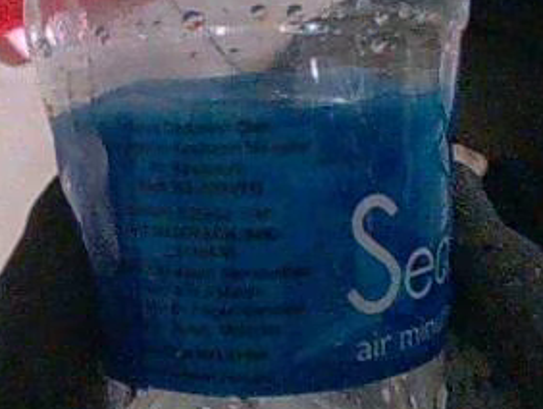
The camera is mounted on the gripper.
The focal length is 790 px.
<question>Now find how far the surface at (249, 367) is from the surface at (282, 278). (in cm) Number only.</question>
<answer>0.9</answer>
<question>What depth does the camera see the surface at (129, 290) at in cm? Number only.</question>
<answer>7.2</answer>
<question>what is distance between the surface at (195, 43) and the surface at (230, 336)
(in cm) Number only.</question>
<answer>2.6</answer>
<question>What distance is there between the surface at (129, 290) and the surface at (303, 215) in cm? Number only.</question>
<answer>1.8</answer>
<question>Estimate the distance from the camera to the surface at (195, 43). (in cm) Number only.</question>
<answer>7.0</answer>
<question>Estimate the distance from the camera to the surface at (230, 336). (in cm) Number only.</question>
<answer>6.9</answer>
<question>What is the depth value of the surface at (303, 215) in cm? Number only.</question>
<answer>6.8</answer>
